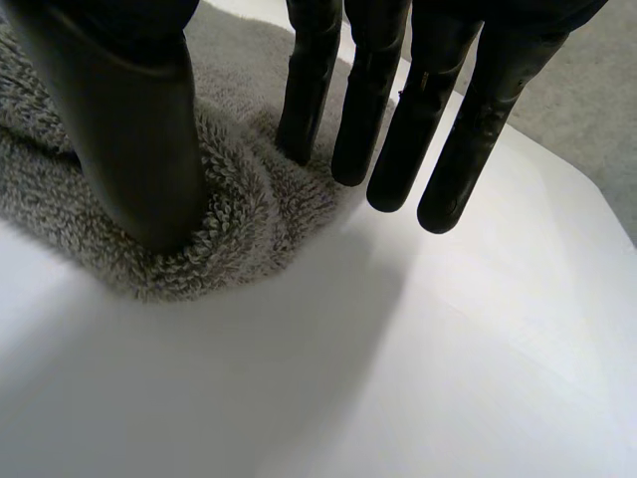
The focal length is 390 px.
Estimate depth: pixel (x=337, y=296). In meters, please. approx. 0.152 meters
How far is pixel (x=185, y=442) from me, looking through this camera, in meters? approx. 0.096 meters
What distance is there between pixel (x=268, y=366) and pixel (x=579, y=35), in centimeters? approx. 65.9 centimeters
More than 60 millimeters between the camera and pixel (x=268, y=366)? yes
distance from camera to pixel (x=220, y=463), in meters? approx. 0.096 meters
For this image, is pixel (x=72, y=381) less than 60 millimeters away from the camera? no
